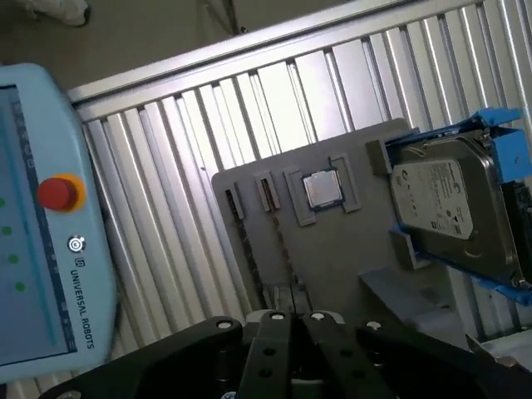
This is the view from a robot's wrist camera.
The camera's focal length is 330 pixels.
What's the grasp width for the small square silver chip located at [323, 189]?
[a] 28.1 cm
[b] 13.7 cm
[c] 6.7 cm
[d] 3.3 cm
d
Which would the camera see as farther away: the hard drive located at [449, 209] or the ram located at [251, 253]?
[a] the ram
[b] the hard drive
a
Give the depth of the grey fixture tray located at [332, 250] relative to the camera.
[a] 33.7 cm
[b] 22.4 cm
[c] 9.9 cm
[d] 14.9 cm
a
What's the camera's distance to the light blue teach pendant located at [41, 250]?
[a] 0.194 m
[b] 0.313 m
b
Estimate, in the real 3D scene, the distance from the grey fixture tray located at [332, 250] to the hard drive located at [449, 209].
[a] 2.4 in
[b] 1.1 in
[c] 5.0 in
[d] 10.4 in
c
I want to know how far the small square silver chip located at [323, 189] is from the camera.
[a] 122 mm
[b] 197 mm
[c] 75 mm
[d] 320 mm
d
